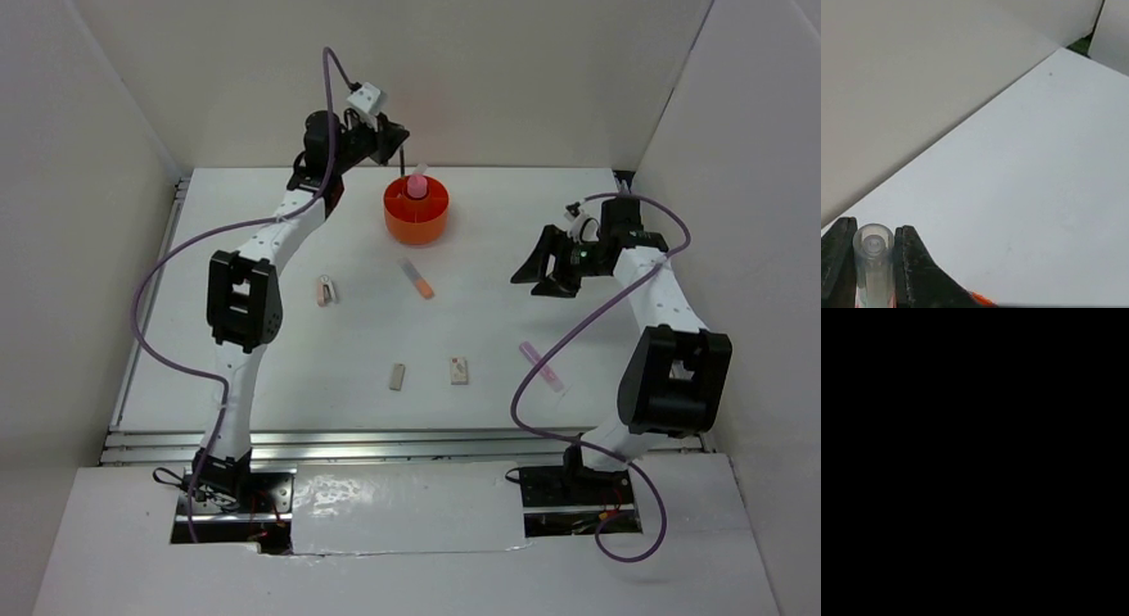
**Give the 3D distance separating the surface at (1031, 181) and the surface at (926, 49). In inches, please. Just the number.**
7.3

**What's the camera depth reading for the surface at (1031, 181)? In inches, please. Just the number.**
21.1

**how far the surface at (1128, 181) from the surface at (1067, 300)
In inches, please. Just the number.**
6.9

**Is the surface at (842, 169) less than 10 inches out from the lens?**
No.

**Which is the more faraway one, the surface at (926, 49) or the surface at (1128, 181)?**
surface at (1128, 181)

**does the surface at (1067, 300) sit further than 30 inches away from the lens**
No.

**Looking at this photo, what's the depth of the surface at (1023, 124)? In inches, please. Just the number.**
23.7

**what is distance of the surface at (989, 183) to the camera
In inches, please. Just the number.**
20.7

